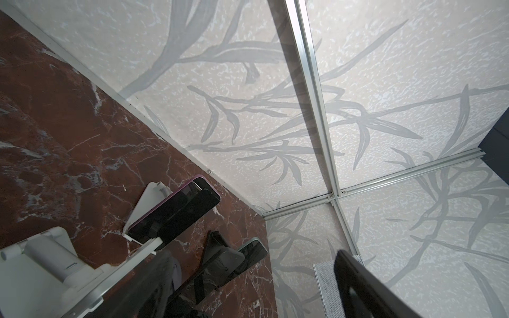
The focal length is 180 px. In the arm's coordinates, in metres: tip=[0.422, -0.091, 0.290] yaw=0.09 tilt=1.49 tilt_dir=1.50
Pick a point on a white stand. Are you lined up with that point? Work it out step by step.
White stand: at (41, 264)
Spot straight below the gripper: (90, 305)
Gap right in the image ≈ -0.014 m
Gap up in the image ≈ 0.042 m
Image right, in the arm's axes = (cos(yaw), sin(yaw)) = (cos(0.09), sin(0.09)) = (0.996, 0.090)
Image up, in the arm's axes = (-sin(yaw), cos(yaw)) = (-0.090, 0.996)
Move = gap right × image right + gap up × image up = -0.014 × (0.996, 0.090) + 0.042 × (-0.090, 0.996) = (-0.018, 0.041) m
New position = tip + move = (0.422, -0.091) + (-0.018, 0.041) = (0.404, -0.050) m
Length of the move = √((-0.018)² + 0.041²) = 0.045 m
Lined up (within 0.02 m)? 0.045 ≥ 0.02, so no
